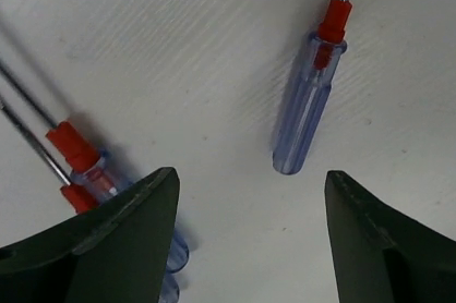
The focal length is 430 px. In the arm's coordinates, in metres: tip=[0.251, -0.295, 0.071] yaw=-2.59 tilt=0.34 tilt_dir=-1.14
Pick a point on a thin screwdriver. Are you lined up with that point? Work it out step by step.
Thin screwdriver: pixel (310, 84)
Where the gripper would land: (249, 112)
Offset right in the image: about 0.025 m
Offset up in the image: about 0.018 m
Image right, in the arm's axes = (cos(yaw), sin(yaw)) = (cos(-2.59), sin(-2.59)) = (-0.852, -0.524)
Image up, in the arm's axes = (-sin(yaw), cos(yaw)) = (0.524, -0.852)
Move = offset right * image right + offset up * image up = 0.025 * (-0.852, -0.524) + 0.018 * (0.524, -0.852) = (-0.012, -0.028) m
Target = tip + move = (0.251, -0.295) + (-0.012, -0.028) = (0.239, -0.323) m
Length of the move = sqrt((-0.012)^2 + (-0.028)^2) = 0.030 m
Lined up (within 0.02 m)? 0.030 >= 0.02, so no
